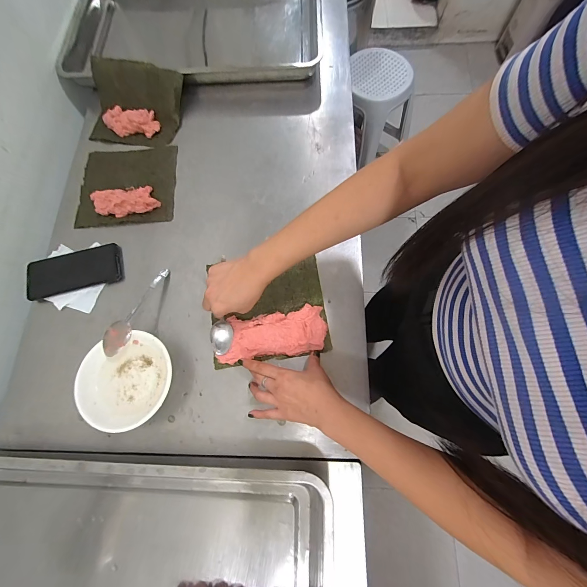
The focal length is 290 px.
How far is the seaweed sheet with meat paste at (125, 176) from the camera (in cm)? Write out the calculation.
Edges: (81, 186), (175, 186)
True size ≈ 19.1 cm
Size in the image = 175 - 81 = 94 px
Depth = focal length · true size / size in the image = 290 · 19.1 / 94 = 58.9 cm
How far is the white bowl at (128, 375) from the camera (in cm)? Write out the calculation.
Edges: (132, 330), (132, 429)
True size ≈ 15.8 cm
Size in the image = 429 - 330 = 99 px
Depth = focal length · true size / size in the image = 290 · 15.8 / 99 = 46.3 cm
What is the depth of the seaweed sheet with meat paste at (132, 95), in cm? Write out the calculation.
Edges: (92, 77), (183, 77)
True size ≈ 19.7 cm
Size in the image = 183 - 92 = 91 px
Depth = focal length · true size / size in the image = 290 · 19.7 / 91 = 62.8 cm
